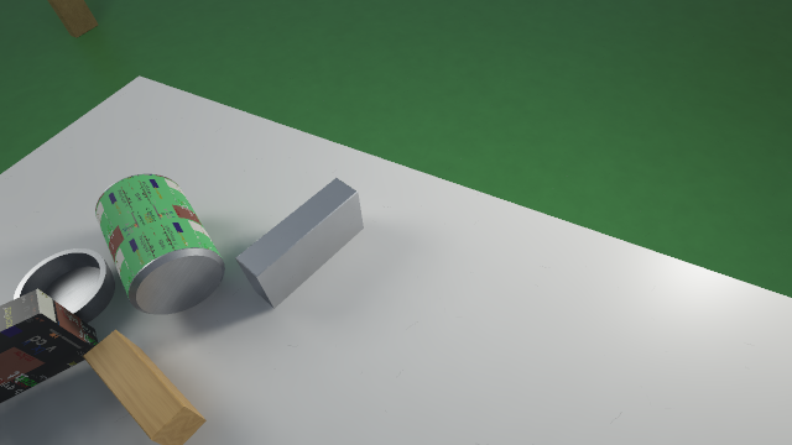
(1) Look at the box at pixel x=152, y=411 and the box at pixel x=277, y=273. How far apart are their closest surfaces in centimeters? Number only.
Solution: 9.3
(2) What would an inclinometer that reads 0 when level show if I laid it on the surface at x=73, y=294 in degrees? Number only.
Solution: 0
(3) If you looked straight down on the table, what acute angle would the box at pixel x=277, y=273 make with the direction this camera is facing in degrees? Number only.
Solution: 44
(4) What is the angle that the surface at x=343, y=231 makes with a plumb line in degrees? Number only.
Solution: 0
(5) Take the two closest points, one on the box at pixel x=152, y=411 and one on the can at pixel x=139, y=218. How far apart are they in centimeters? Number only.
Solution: 2.0
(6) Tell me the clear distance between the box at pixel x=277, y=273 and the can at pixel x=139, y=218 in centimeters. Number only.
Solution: 2.1
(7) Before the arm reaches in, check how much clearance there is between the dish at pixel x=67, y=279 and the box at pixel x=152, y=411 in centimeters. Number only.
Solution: 5.2
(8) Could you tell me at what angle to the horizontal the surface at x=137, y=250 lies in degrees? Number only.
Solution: 18
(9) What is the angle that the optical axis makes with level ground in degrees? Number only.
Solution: 53
